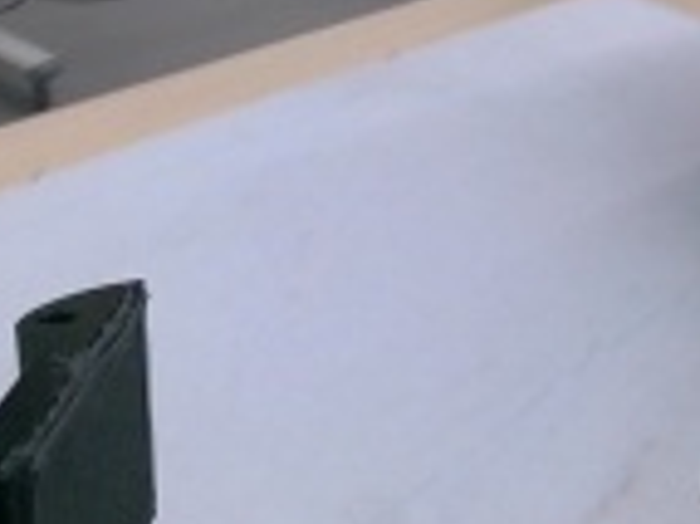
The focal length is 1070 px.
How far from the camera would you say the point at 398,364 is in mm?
343

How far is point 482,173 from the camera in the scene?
0.450 meters

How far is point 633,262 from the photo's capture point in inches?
15.99

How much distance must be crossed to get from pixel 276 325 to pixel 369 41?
0.817 ft

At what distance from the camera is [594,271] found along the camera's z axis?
399 mm

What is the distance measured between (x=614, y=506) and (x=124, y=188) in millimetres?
220

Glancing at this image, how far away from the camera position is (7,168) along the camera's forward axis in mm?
416

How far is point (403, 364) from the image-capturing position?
0.343 meters

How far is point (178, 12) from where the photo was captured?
2119 mm

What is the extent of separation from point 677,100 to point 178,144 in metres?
0.250

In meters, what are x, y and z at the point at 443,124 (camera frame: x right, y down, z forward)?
(0.041, -0.061, 0.482)

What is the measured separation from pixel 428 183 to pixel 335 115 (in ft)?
0.218

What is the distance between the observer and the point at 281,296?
14.41 inches

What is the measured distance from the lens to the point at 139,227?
39.2cm

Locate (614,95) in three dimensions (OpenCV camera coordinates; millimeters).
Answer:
(129, -81, 527)

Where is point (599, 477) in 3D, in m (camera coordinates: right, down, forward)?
(0.073, 0.063, 0.311)

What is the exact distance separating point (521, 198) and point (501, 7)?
0.729 ft
